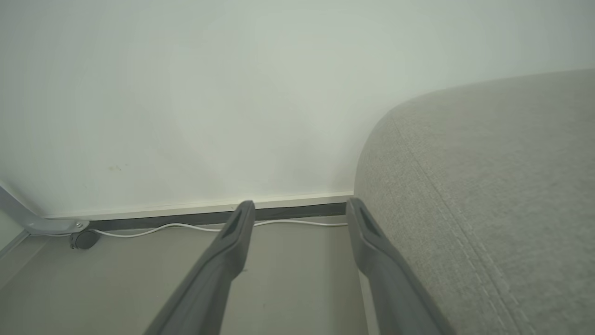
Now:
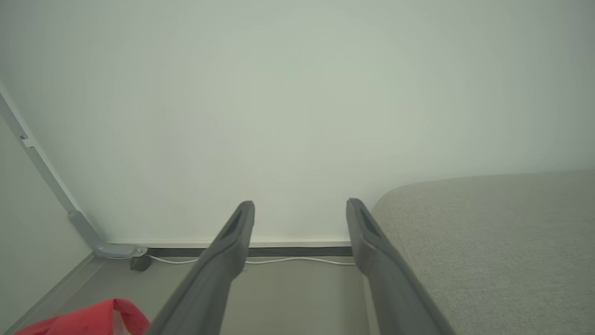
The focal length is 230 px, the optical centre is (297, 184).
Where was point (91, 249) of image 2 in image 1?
[22, 228]
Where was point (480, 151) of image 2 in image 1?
[520, 54]
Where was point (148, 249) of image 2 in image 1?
[91, 222]
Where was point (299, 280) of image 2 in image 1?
[276, 248]
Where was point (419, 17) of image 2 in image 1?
out of view
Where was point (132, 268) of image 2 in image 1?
[72, 246]
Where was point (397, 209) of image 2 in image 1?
[412, 126]
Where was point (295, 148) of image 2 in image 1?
[251, 62]
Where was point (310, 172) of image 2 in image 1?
[277, 101]
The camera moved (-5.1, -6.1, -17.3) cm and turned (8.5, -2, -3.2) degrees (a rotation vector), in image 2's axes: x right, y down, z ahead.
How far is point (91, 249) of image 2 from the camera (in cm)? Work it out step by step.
Same point in image 1: (22, 228)
Lens distortion: too large to triangulate
Estimated depth ≈ 83.7 cm
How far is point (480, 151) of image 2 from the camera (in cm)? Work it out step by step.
Same point in image 1: (520, 54)
Lens distortion: too large to triangulate
Estimated depth ≈ 55.0 cm
